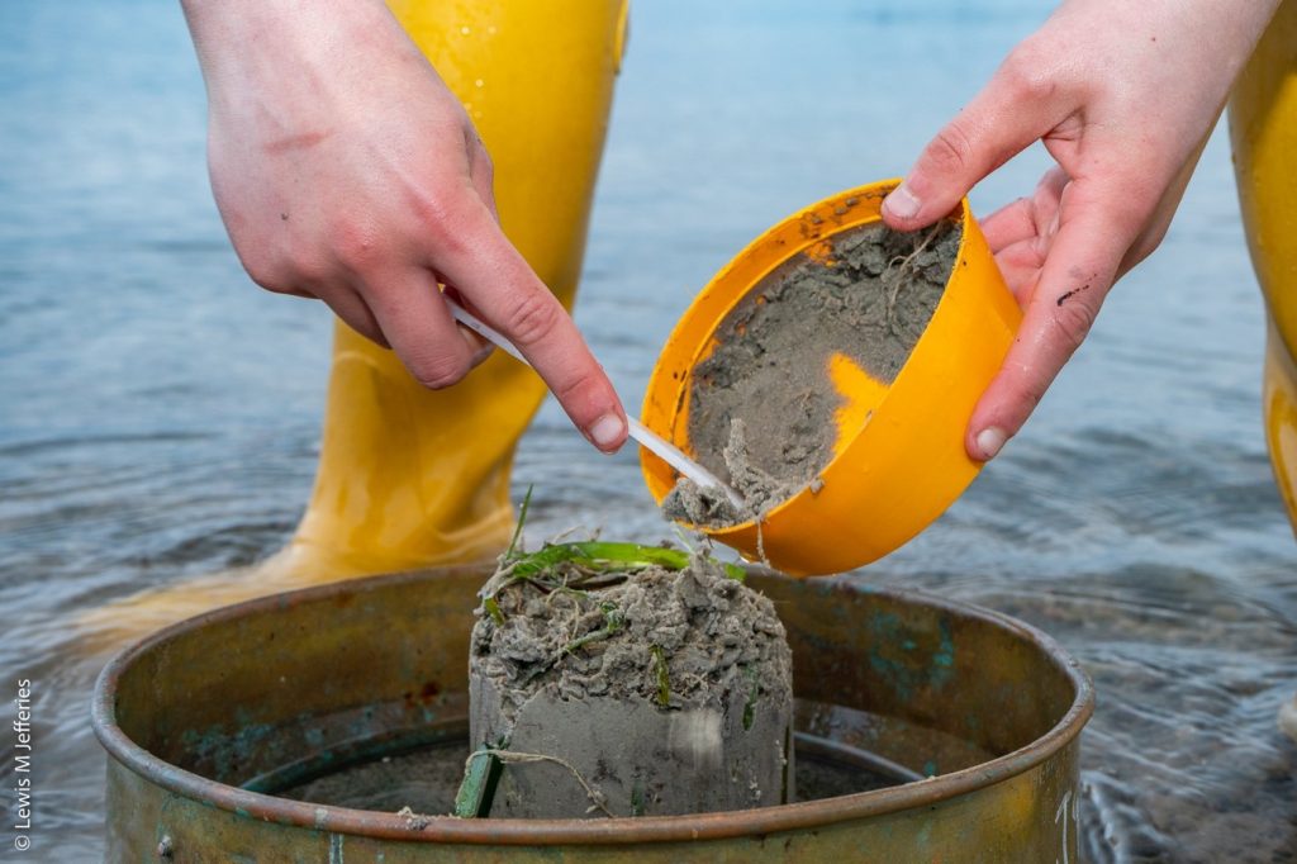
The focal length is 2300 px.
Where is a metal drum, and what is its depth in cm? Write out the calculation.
Position in the image: (405, 693)
Endpoints: (101, 732), (1074, 740)
Size in pixels = √((1074 − 101)² + (740 − 732)²) = 973 px
Actual size ≈ 32.1 cm
Distance = focal length × actual size ÷ size in pixels = 2300 × 32.1 ÷ 973 = 75.9 cm
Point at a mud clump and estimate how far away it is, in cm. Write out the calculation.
Position in the image: (633, 693)
Endpoints: (470, 683), (792, 703)
Size in pixels = √((792 − 470)² + (703 − 683)²) = 323 px
Actual size ≈ 9.7 cm
Distance = focal length × actual size ÷ size in pixels = 2300 × 9.7 ÷ 323 = 69.1 cm
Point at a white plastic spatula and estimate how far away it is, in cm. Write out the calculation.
Position in the image: (632, 423)
Endpoints: (442, 295), (741, 503)
Size in pixels = √((741 − 442)² + (503 − 295)²) = 364 px
Actual size ≈ 11.1 cm
Distance = focal length × actual size ÷ size in pixels = 2300 × 11.1 ÷ 364 = 70.1 cm
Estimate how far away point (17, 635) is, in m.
0.942
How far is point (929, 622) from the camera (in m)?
0.777
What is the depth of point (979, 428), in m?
0.679
